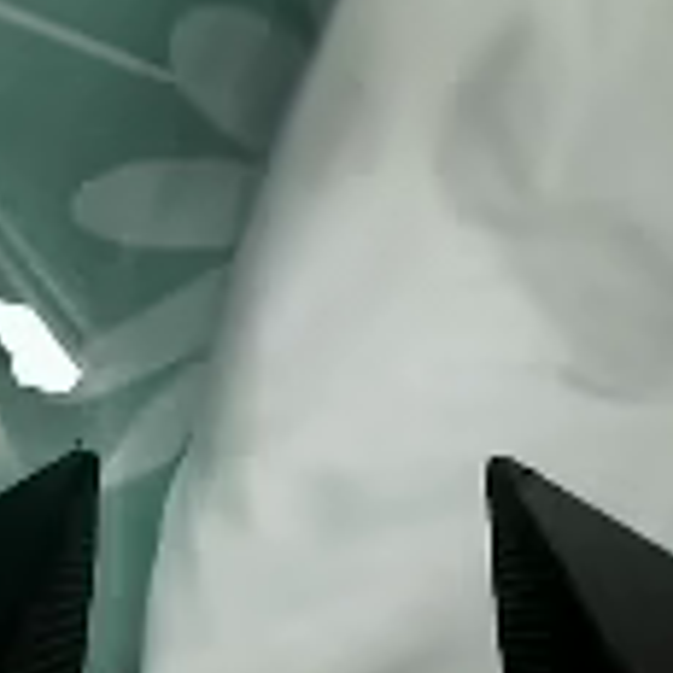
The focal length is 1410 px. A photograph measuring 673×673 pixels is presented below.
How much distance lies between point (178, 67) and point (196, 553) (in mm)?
91

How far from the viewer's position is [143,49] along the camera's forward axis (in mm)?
159

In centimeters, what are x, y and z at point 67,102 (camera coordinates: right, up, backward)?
(-3.0, 2.6, -15.7)

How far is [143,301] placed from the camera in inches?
7.31

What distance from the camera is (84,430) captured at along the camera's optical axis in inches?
7.68

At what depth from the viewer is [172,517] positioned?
0.222m

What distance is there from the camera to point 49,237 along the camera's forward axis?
168 mm

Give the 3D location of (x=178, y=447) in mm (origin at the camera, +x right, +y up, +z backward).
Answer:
(-24, -17, -212)

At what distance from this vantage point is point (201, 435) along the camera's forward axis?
0.210 metres

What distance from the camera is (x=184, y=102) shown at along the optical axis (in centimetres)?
16.8

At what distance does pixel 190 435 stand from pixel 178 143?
5.6 centimetres

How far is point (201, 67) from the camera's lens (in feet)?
0.545

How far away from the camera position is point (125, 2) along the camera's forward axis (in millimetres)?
153

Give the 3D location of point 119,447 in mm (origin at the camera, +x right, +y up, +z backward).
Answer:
(-31, -16, -203)

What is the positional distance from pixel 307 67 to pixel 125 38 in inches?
1.15

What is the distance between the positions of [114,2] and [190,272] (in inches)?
1.81

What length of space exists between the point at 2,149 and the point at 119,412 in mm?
53
